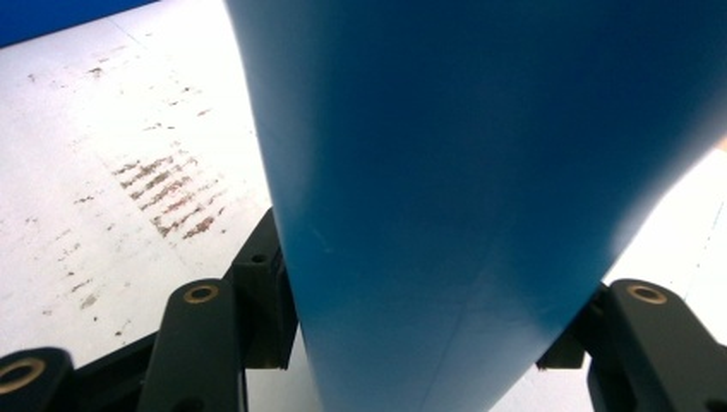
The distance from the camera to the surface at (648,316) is 6.2 cm.
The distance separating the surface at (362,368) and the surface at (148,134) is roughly 21.7 cm.
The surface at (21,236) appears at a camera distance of 18.0 cm.
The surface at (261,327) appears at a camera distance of 7.7 cm.
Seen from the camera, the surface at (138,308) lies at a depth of 15.9 cm.
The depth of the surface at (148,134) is 22.9 cm.
